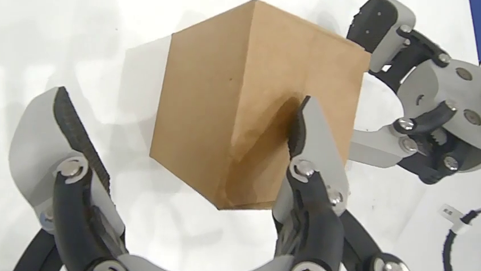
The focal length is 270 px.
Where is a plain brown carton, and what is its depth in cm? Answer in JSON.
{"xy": [239, 73], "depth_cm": 11.1}
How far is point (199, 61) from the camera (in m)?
0.14
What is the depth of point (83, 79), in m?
0.15
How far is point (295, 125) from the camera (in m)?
0.11
